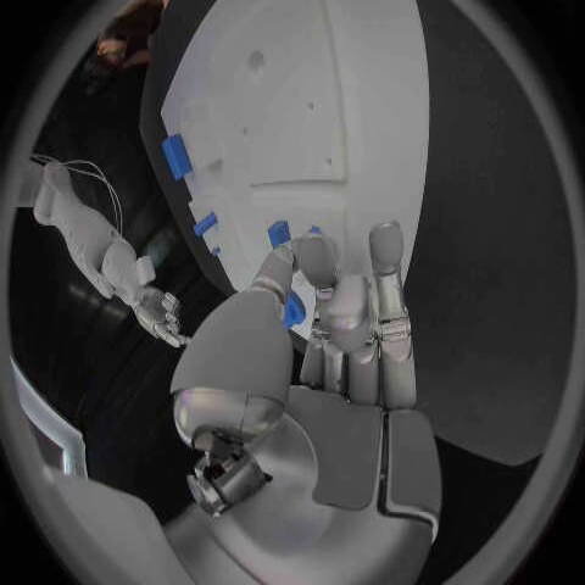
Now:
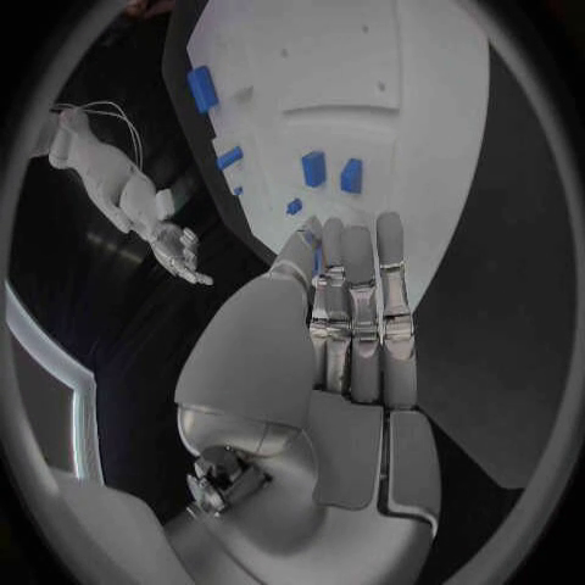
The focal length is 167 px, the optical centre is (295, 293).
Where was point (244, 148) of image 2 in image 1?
[218, 213]
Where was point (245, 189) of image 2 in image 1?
[223, 250]
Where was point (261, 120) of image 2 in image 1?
[231, 191]
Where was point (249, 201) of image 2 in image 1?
[227, 260]
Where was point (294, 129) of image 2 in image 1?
[260, 201]
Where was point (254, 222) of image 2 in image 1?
[233, 278]
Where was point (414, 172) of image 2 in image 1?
[365, 229]
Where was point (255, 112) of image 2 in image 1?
[226, 184]
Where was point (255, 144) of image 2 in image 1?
[228, 212]
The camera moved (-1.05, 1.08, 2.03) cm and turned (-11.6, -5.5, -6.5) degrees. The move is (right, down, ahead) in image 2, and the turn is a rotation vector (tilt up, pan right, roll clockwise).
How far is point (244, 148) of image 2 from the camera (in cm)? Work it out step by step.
In image 1: (218, 213)
Lens distortion: too large to triangulate
Estimated depth ~ 20.0 cm
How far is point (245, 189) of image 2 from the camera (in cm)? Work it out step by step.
In image 1: (223, 250)
Lens distortion: too large to triangulate
Estimated depth ~ 27.5 cm
